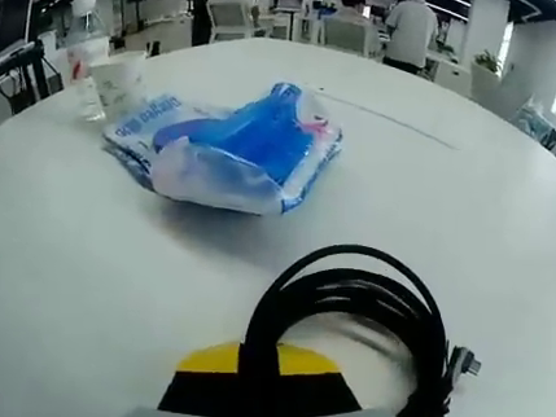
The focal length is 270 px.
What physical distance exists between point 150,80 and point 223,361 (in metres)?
0.507

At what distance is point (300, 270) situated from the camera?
14.7 centimetres

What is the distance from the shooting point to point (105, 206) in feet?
0.591

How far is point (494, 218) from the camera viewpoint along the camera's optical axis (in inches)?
8.84

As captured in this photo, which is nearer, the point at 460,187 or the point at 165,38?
the point at 460,187

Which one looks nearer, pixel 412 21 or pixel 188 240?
pixel 188 240

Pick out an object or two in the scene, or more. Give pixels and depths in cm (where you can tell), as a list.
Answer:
- paper cup [119, 86]: 24.2 cm
- blue-and-clear plastic bag [236, 150]
- water bottle [83, 44]
- coiled black cable [357, 297]

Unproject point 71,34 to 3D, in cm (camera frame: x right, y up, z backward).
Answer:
(-25.0, 22.8, -21.7)

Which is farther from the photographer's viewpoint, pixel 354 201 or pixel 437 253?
pixel 354 201

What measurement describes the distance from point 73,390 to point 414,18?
113.08 inches

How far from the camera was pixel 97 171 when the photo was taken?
0.700 ft

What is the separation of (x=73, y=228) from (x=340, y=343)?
0.637ft

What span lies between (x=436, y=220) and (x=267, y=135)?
6.14 inches

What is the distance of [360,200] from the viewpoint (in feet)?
0.704

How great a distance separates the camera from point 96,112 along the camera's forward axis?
29.8cm

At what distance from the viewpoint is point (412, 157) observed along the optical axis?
288 millimetres

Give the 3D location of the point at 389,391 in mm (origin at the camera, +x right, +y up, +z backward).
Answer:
(57, -89, -105)

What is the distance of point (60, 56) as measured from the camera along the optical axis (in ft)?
3.978
